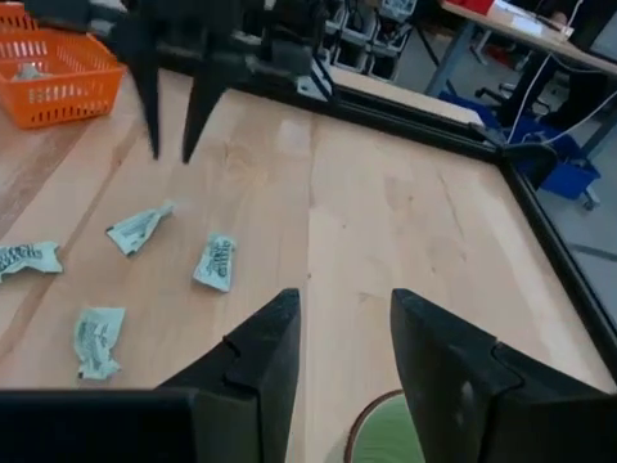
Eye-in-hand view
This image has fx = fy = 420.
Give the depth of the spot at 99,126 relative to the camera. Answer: about 0.423 m
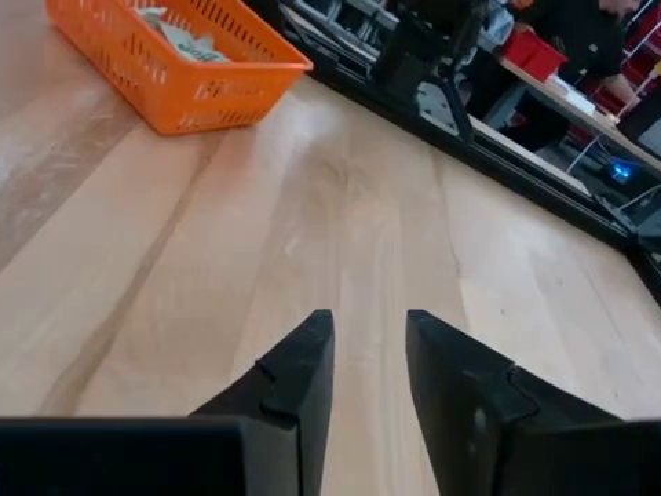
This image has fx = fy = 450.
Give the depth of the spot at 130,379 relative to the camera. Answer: about 0.158 m
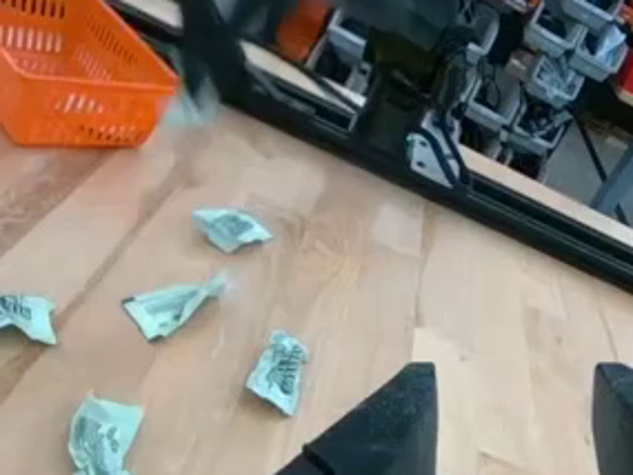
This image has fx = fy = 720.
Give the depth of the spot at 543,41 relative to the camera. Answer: about 2.019 m
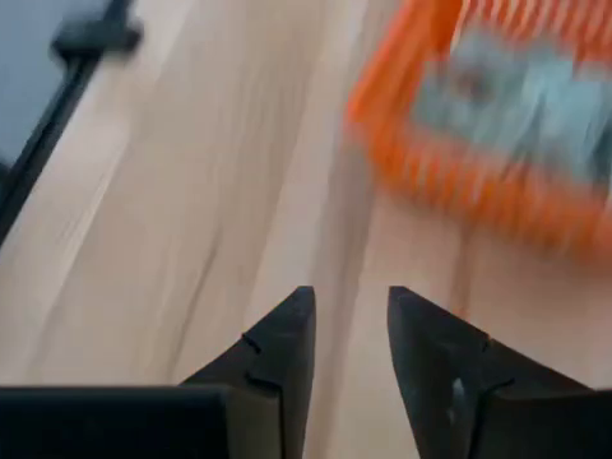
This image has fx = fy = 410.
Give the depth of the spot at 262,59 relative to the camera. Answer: about 0.250 m
